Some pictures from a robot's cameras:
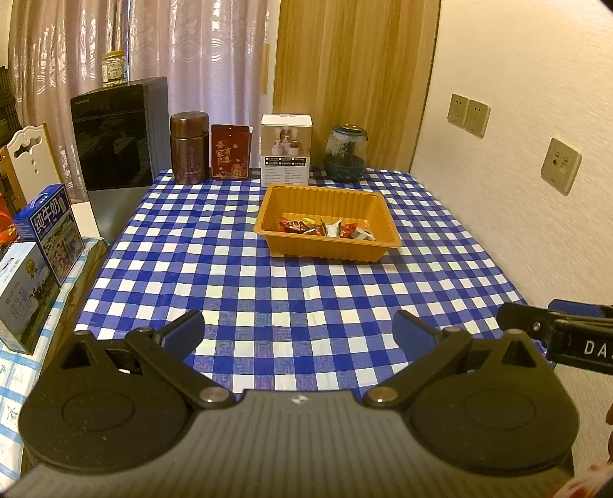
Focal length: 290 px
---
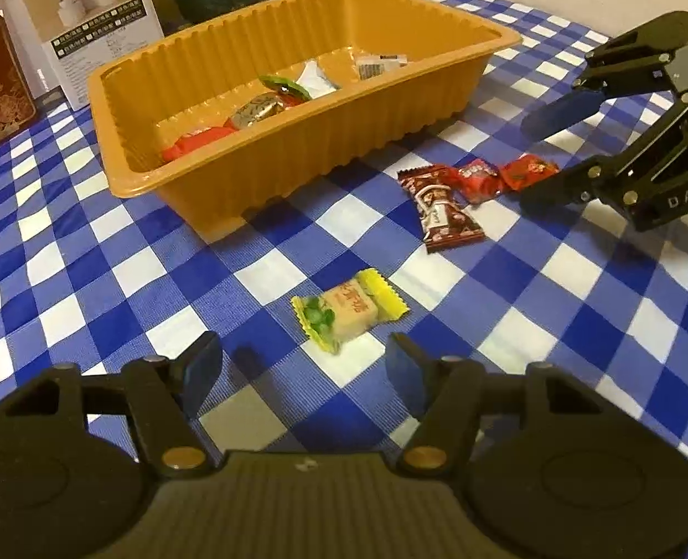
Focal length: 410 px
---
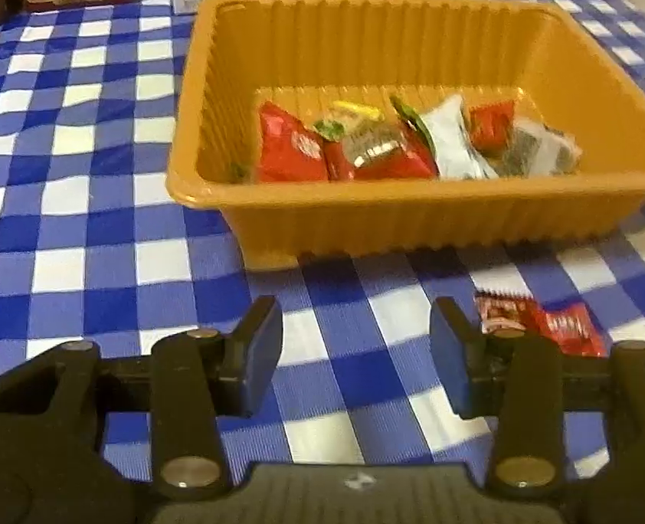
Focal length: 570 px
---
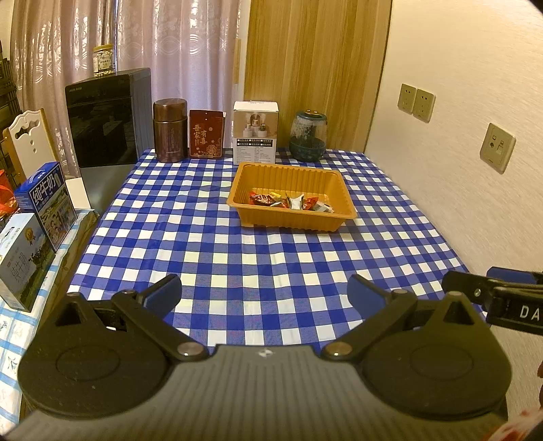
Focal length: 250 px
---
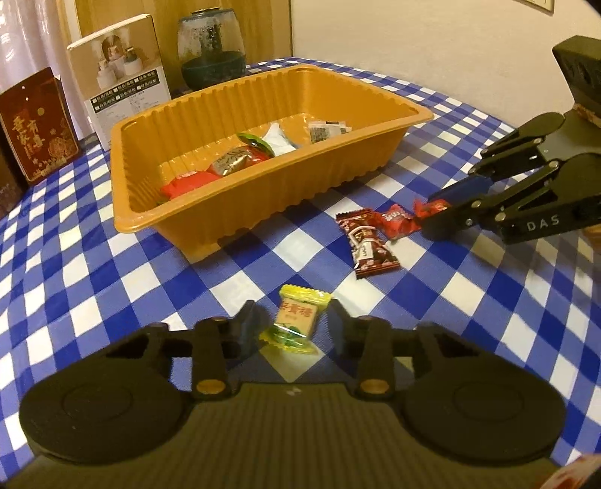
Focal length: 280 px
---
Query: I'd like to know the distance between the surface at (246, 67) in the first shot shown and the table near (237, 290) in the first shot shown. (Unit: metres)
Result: 1.410m
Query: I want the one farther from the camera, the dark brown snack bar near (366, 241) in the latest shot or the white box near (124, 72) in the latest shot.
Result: the white box
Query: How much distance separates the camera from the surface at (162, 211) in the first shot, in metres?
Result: 0.630m
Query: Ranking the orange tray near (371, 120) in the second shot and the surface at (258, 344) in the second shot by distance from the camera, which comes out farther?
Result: the orange tray near (371, 120) in the second shot
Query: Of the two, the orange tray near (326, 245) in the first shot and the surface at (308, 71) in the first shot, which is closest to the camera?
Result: the orange tray near (326, 245) in the first shot
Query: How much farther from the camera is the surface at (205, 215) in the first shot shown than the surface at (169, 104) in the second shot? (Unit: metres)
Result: 0.330m
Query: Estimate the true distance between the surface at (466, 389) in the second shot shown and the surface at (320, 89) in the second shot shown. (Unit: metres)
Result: 0.246m
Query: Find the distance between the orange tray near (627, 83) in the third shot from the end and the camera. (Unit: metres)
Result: 0.310m
